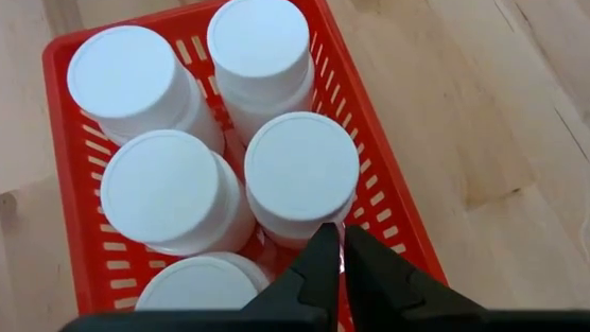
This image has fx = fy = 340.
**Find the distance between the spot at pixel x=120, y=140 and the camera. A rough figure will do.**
12 cm

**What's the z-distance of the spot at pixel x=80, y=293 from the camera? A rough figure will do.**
10 cm

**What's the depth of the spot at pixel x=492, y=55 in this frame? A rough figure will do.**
20 cm

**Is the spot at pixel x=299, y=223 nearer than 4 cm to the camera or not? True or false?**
False

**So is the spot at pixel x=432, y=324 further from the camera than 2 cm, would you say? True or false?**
True

